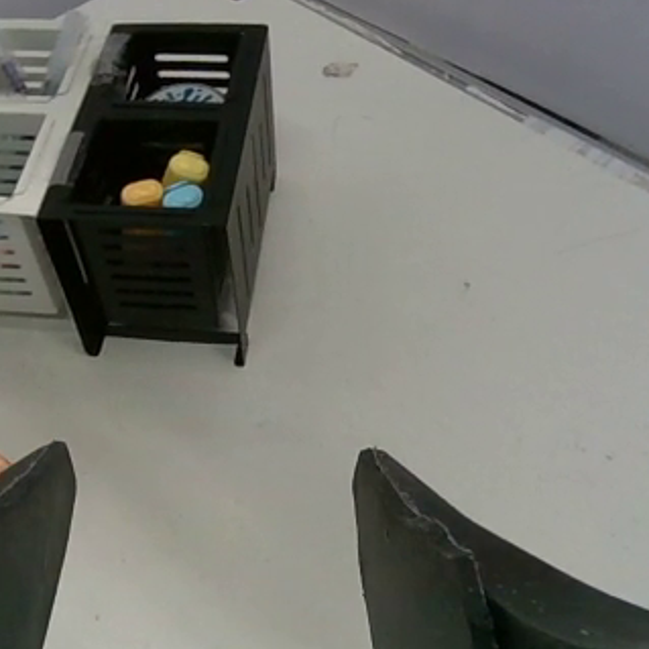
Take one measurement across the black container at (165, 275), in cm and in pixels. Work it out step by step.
Physical size ≈ 20.9 cm
Edge pixels: (149, 335), (166, 25)
Apparent size = √((166 - 149)² + (335 - 25)²) = 310 px
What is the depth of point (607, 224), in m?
0.580
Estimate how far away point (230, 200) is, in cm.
43.6
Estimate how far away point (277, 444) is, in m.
0.494
